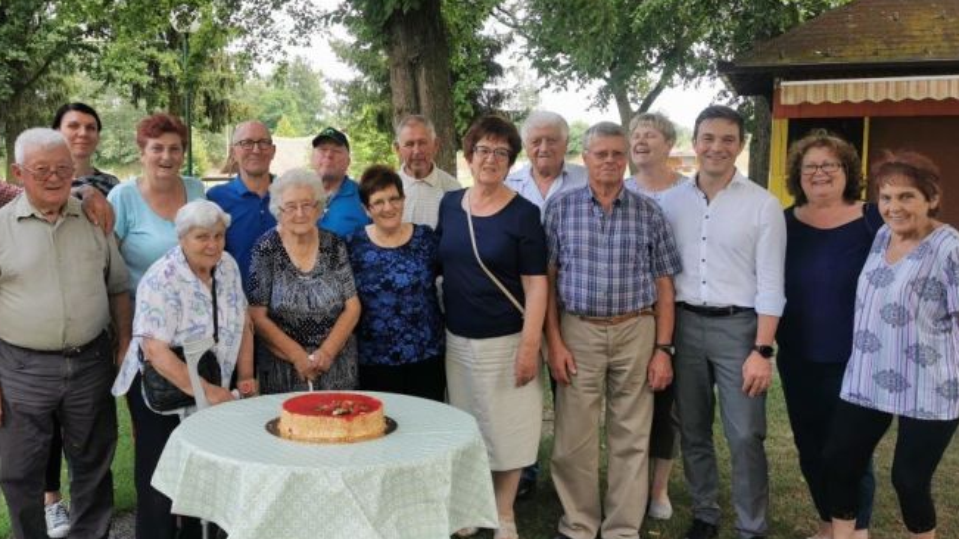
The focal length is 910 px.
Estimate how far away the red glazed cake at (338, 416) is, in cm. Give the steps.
Edge pixels: (279, 416), (385, 416)
Physical size ≈ 35.8 cm
Apparent size = 385 - 279 = 106 px
Depth = focal length · physical size / apparent size = 910 · 35.8 / 106 = 307.3 cm
